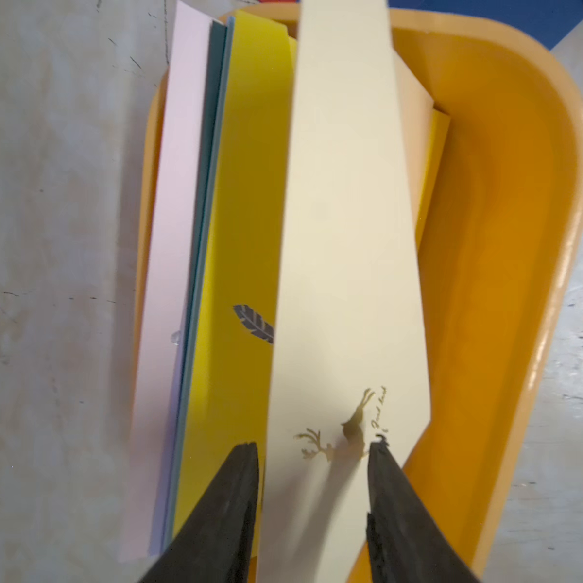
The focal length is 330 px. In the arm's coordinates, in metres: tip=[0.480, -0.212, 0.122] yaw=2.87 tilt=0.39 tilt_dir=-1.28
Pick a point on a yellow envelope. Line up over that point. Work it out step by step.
Yellow envelope: at (243, 227)
Spot straight below the gripper: (342, 342)
Error right in the picture ~ -0.028 m
Error up in the picture ~ 0.064 m
Picture right, in the arm's axes = (cos(yaw), sin(yaw)) = (cos(2.87), sin(2.87)) = (-0.963, 0.268)
Picture up, in the arm's axes = (-sin(yaw), cos(yaw)) = (-0.268, -0.963)
Move = error right * picture right + error up * picture up = -0.028 * (-0.963, 0.268) + 0.064 * (-0.268, -0.963) = (0.010, -0.069) m
New position = tip + move = (0.480, -0.212) + (0.010, -0.069) = (0.490, -0.281) m
Distance to move = sqrt(0.010**2 + (-0.069)**2) = 0.070 m
Already lined up (within 0.02 m)? 0.070 >= 0.02, so no
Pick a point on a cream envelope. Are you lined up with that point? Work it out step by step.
Cream envelope: at (343, 252)
Spot straight below the gripper: (342, 342)
Error right in the picture ~ 0.011 m
Error up in the picture ~ 0.058 m
Picture right, in the arm's axes = (cos(yaw), sin(yaw)) = (cos(2.87), sin(2.87)) = (-0.963, 0.268)
Picture up, in the arm's axes = (-sin(yaw), cos(yaw)) = (-0.268, -0.963)
Move = error right * picture right + error up * picture up = 0.011 * (-0.963, 0.268) + 0.058 * (-0.268, -0.963) = (-0.026, -0.053) m
New position = tip + move = (0.480, -0.212) + (-0.026, -0.053) = (0.454, -0.265) m
Distance to move = sqrt((-0.026)**2 + (-0.053)**2) = 0.059 m
Lined up (within 0.02 m)? 0.059 >= 0.02, so no
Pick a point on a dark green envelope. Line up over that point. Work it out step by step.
Dark green envelope: at (212, 151)
Spot straight below the gripper: (342, 342)
Error right in the picture ~ -0.040 m
Error up in the picture ~ 0.090 m
Picture right, in the arm's axes = (cos(yaw), sin(yaw)) = (cos(2.87), sin(2.87)) = (-0.963, 0.268)
Picture up, in the arm's axes = (-sin(yaw), cos(yaw)) = (-0.268, -0.963)
Move = error right * picture right + error up * picture up = -0.040 * (-0.963, 0.268) + 0.090 * (-0.268, -0.963) = (0.014, -0.097) m
New position = tip + move = (0.480, -0.212) + (0.014, -0.097) = (0.494, -0.309) m
Distance to move = sqrt(0.014**2 + (-0.097)**2) = 0.098 m
Already lined up (within 0.02 m)? 0.098 >= 0.02, so no
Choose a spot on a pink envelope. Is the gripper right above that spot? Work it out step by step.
Pink envelope: at (167, 202)
Spot straight below the gripper: (342, 342)
Error right in the picture ~ -0.059 m
Error up in the picture ~ 0.073 m
Picture right, in the arm's axes = (cos(yaw), sin(yaw)) = (cos(2.87), sin(2.87)) = (-0.963, 0.268)
Picture up, in the arm's axes = (-sin(yaw), cos(yaw)) = (-0.268, -0.963)
Move = error right * picture right + error up * picture up = -0.059 * (-0.963, 0.268) + 0.073 * (-0.268, -0.963) = (0.037, -0.086) m
New position = tip + move = (0.480, -0.212) + (0.037, -0.086) = (0.517, -0.298) m
Distance to move = sqrt(0.037**2 + (-0.086)**2) = 0.094 m
Lined up (within 0.02 m)? 0.094 >= 0.02, so no
